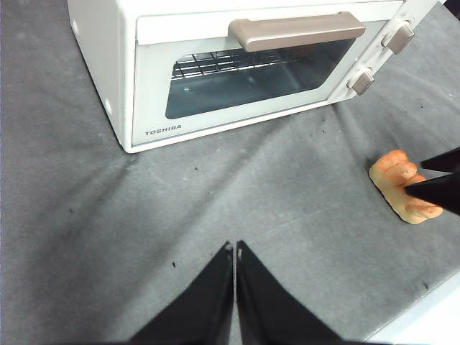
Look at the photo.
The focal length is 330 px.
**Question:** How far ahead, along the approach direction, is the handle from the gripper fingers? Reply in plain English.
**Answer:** 0.166 m from the fingertips.

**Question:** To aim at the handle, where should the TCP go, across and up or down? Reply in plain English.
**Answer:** Jog 0.029 m to the right and 0.084 m up.

